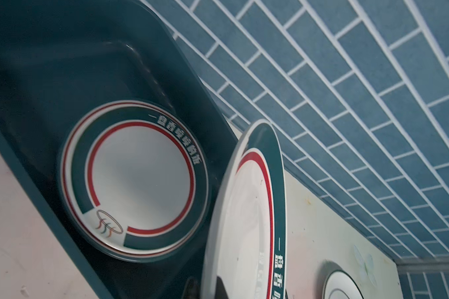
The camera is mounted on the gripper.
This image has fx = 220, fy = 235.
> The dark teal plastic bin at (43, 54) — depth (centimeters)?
28.1
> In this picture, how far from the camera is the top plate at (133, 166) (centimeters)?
29.3
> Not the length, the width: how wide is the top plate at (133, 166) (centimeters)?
18.7
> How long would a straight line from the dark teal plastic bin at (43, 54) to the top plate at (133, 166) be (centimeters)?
17.5
